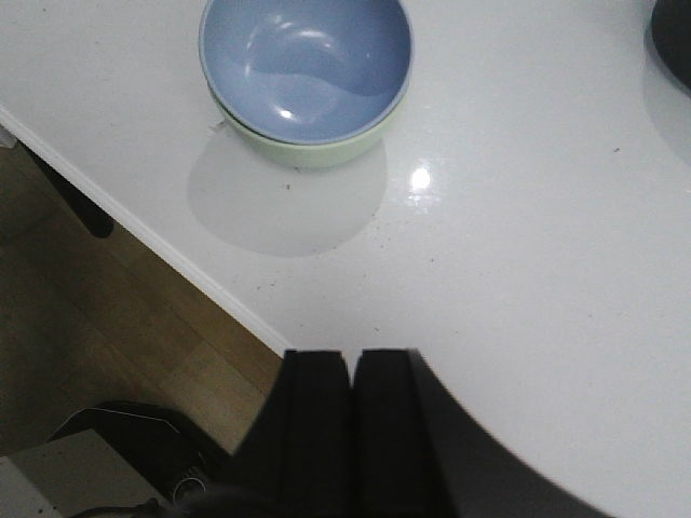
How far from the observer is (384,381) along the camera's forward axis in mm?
102

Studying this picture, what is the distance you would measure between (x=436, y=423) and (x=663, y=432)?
0.968 feet

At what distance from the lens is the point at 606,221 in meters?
0.371

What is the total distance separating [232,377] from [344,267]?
0.831 metres

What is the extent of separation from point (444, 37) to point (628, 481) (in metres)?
0.345

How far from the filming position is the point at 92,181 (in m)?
0.380

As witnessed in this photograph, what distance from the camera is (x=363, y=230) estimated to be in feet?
1.199

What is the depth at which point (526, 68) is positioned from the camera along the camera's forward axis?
1.410 ft

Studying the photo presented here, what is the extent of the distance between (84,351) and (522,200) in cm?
104.0

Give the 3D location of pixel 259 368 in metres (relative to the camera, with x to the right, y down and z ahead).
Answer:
(-0.173, 0.256, 1.118)

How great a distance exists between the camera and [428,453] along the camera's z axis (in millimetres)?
82

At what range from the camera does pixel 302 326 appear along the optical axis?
0.336 metres

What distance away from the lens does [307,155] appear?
1.097ft

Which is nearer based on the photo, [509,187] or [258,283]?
[258,283]

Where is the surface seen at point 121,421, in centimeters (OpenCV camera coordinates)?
(-39.4, 31.3, 95.8)

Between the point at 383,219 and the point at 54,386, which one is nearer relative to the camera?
the point at 383,219

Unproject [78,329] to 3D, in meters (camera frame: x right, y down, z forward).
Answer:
(-0.566, 0.179, 1.151)

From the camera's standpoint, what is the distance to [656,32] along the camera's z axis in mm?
439

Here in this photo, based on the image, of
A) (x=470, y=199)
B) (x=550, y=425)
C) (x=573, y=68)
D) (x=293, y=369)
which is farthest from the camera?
(x=573, y=68)

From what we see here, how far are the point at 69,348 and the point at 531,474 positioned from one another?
1.232m

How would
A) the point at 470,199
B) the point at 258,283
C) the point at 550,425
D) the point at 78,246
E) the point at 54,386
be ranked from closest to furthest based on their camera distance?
1. the point at 550,425
2. the point at 258,283
3. the point at 470,199
4. the point at 54,386
5. the point at 78,246

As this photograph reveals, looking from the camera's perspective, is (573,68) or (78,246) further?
(78,246)

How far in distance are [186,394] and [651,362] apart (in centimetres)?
94.8
